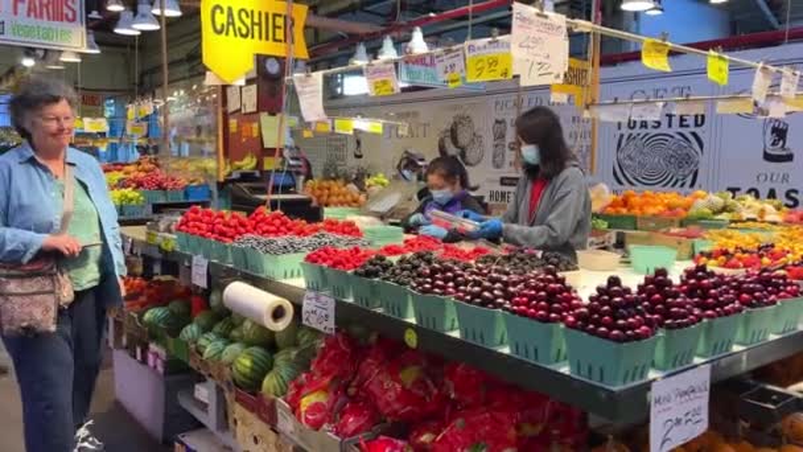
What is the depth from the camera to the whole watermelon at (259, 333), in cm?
321.3
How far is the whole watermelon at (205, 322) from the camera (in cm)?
364.6
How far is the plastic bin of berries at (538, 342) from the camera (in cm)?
159.3
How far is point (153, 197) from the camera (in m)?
6.082
